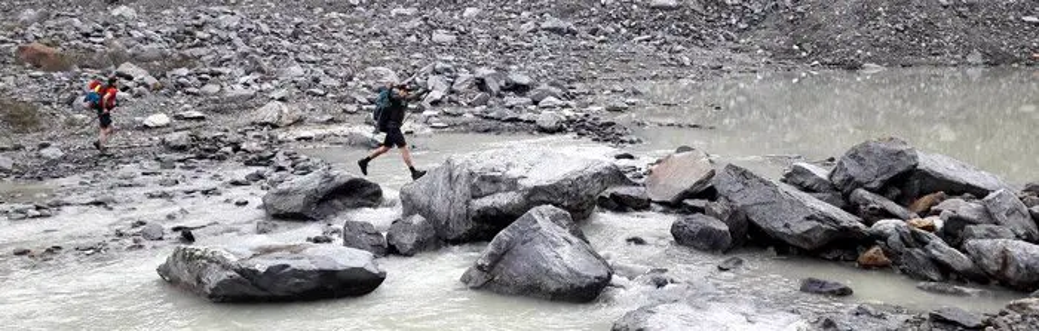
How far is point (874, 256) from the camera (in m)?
8.680
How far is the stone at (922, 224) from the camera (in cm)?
912.5
